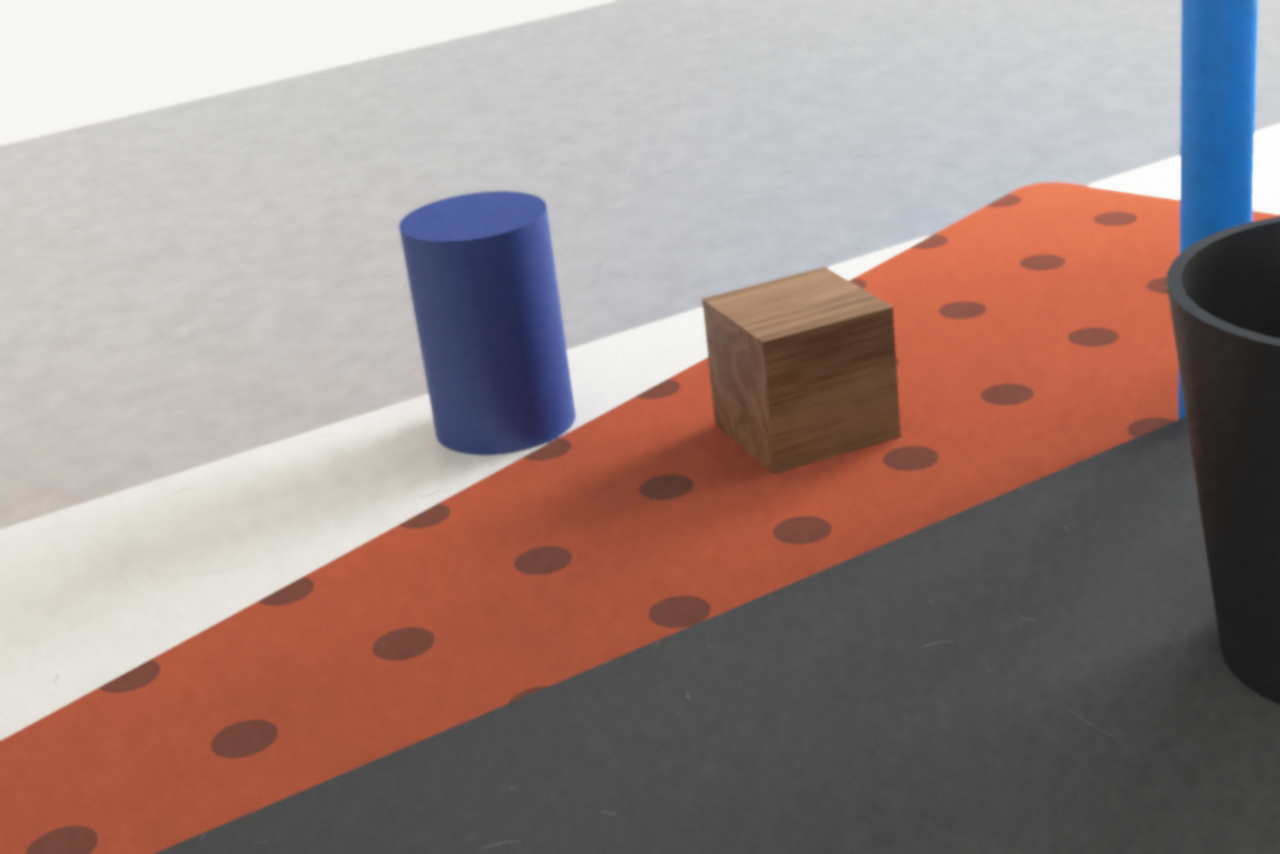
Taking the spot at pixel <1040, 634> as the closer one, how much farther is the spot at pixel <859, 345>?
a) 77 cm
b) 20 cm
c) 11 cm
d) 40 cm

c

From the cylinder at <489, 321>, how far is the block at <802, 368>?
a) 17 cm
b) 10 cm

b

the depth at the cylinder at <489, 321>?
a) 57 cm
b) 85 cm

a

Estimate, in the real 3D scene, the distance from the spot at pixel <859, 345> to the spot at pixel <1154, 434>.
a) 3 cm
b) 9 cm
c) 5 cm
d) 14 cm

b

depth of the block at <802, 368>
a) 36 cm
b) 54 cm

b

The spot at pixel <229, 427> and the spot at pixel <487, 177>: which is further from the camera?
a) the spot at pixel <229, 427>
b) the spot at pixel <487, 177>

b

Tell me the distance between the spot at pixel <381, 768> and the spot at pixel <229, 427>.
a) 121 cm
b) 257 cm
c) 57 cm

b

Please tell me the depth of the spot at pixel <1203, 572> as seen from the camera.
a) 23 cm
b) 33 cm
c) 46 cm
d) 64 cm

c

